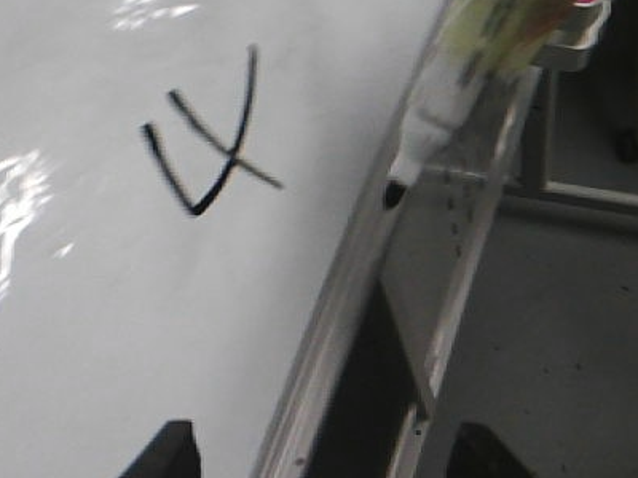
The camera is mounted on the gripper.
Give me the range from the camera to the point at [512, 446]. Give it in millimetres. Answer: 1074 mm
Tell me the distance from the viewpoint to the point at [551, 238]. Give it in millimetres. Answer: 1213 mm
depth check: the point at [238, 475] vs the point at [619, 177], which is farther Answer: the point at [619, 177]
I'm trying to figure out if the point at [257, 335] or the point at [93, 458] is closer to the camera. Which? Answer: the point at [93, 458]
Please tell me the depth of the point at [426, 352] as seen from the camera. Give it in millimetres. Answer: 675 mm
